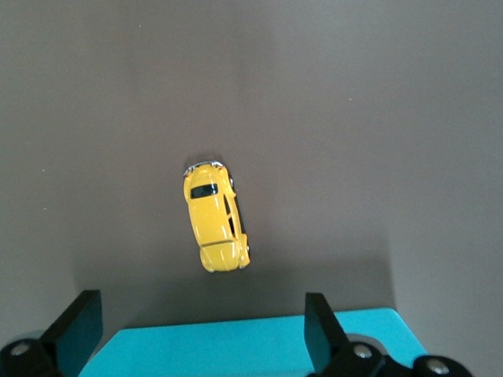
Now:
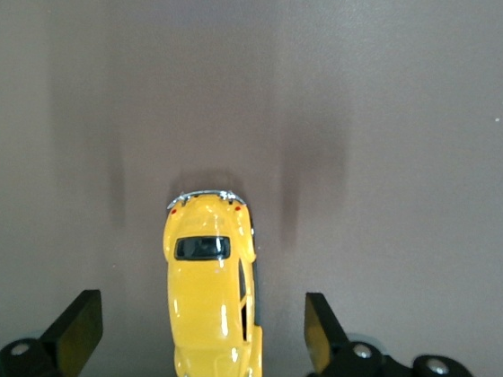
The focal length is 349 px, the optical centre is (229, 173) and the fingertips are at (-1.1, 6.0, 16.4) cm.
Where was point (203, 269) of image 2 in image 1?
[205, 201]
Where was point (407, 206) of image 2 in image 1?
[312, 155]
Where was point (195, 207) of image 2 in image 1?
[198, 172]
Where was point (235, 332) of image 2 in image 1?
[228, 233]
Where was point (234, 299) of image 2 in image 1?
[224, 214]
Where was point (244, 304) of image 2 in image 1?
[230, 217]
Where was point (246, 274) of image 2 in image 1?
[229, 201]
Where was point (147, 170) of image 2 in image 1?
[169, 157]
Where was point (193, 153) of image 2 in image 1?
[192, 143]
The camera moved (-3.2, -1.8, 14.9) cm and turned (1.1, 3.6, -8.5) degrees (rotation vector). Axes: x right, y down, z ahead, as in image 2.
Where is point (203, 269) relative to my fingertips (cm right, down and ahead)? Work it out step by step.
Match in image 1: (205, 201)
Lens distortion: small
With the camera's turn undone = (205, 201) rotated by (-1.1, -3.6, 8.5) degrees = (178, 202)
Shift in y = 202 - 269 = -67 px
Pixels from centre = 202 - 173 = 29 px
Depth = (focal length * move down - pixels from centre * move ahead) / shift = (349 * (-1.8) - 29 * 14.9) / (-67) = (-628.2 - 432.1) / (-67) = -1060.3 / (-67) = 15.8 cm
Right of the camera = (x - centre x) * depth / focal length = (203 - 229) * 15.8 / 349 = -1.2 cm
Down from the camera = (y - centre y) * depth / focal length = (269 - 173) * 15.8 / 349 = 4.3 cm
From the fingertips = (right, down, depth) - fingertips = (-1.2, 4.3, 15.8) - (-1.1, 6.0, 16.4) = (-0.1, -1.7, -0.6) cm
Between the fingers? maybe
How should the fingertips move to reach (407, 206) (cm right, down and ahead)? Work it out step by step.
Match in image 1: (312, 155)
Lens distortion: small
With the camera's turn undone = (312, 155) rotated by (-1.1, -3.6, 8.5) degrees = (290, 173)
Shift in x = 290 - 407 = -117 px
Pixels from centre = 290 - 229 = 61 px
Depth = (focal length * move right - pixels from centre * move ahead) / shift = (349 * (-3.2) - 61 * 14.9) / (-117) = (-1116.8 - 908.9) / (-117) = -2025.7 / (-117) = 17.3 cm
Right of the camera = (x - centre x) * depth / focal length = (407 - 229) * 17.3 / 349 = 8.8 cm
Down from the camera = (y - centre y) * depth / focal length = (206 - 173) * 17.3 / 349 = 1.6 cm
From the fingertips = (right, down, depth) - fingertips = (8.8, 1.6, 17.3) - (-1.1, 6.0, 16.4) = (9.9, -4.4, 0.9) cm
Between the fingers? no
